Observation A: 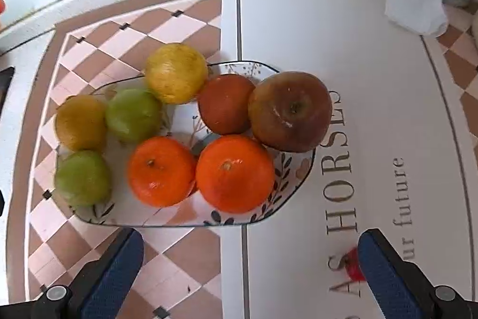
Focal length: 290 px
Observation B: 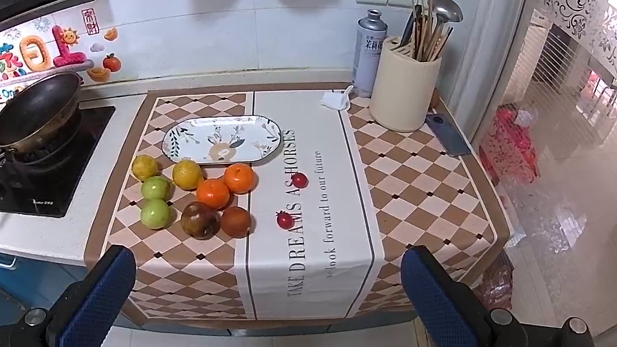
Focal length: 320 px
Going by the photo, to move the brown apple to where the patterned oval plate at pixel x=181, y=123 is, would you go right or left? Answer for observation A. Left
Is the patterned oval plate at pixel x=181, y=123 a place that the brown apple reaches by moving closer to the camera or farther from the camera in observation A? Farther
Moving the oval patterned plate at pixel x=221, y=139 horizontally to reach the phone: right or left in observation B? Right
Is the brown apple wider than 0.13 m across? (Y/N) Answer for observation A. N
